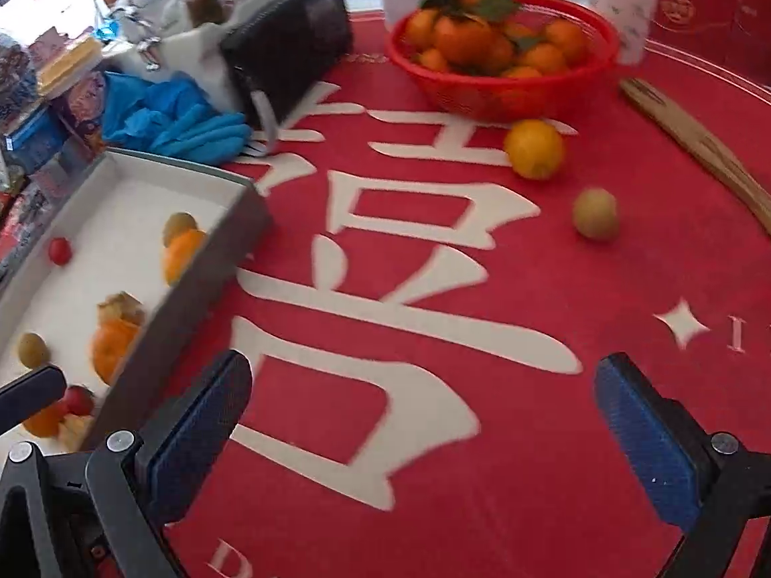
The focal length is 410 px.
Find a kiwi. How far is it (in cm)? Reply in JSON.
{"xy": [595, 213], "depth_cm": 18.5}
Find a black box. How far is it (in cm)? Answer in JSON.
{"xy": [289, 45], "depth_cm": 29.7}
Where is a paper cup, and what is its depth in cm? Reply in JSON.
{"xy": [624, 5], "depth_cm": 26.1}
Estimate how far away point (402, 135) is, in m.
0.278
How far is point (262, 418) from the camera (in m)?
0.165
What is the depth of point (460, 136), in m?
0.269
